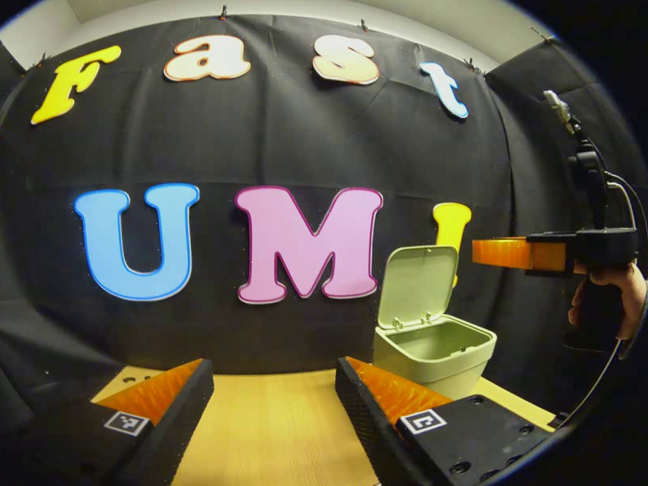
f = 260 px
Seen from the camera, the surface at 228,365 lies at a depth of 616 millimetres.
Looking at the surface at 364,324 and the surface at 238,71, what sits nearer the lens is the surface at 238,71.
The z-distance from the camera to the surface at 149,99 is 424 millimetres.
The surface at 416,108 has a depth from the camera of 628 millimetres.
From the viewpoint of this photo, the surface at 457,222 is 686 millimetres away.
The distance separating the surface at 228,365 and the surface at 149,99 is roughly 842 millimetres.
The direct distance between the surface at 457,222 and the surface at 238,71 works out to 743 millimetres.
